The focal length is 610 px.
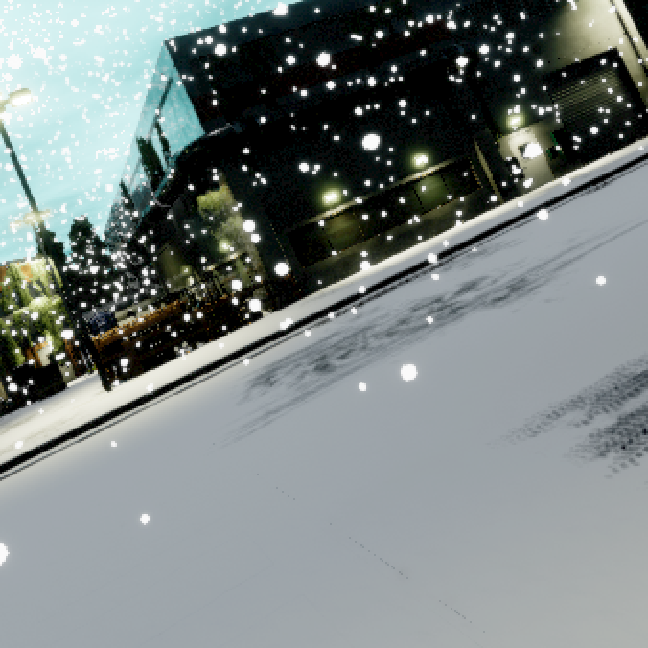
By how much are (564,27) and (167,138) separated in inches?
767

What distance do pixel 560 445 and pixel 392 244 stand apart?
20.4m

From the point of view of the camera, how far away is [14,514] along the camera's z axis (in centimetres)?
969

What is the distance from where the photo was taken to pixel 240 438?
343 inches

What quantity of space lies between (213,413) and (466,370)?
5.04 m

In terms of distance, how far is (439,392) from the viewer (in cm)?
721

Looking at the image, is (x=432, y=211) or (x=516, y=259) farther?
(x=432, y=211)

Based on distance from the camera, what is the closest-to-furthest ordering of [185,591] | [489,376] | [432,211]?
[185,591], [489,376], [432,211]

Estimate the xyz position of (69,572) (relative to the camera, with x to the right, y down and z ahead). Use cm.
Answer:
(-259, 246, 639)

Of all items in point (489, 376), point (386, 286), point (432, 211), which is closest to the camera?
point (489, 376)

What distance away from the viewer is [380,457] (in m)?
6.09

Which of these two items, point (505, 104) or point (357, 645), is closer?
point (357, 645)

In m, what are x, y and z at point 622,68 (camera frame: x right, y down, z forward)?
(14.30, -12.56, 30.29)

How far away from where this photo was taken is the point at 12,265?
3462 cm

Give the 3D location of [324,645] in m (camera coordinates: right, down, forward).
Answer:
(-0.03, 1.75, 3.80)

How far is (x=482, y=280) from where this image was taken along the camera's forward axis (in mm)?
12737

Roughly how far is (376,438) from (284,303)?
1645 centimetres

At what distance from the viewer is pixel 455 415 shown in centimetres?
635

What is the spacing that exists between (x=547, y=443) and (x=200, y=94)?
20.2 metres

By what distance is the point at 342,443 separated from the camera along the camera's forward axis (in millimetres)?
6877

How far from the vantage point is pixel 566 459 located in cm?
474

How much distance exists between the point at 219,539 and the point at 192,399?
765 cm
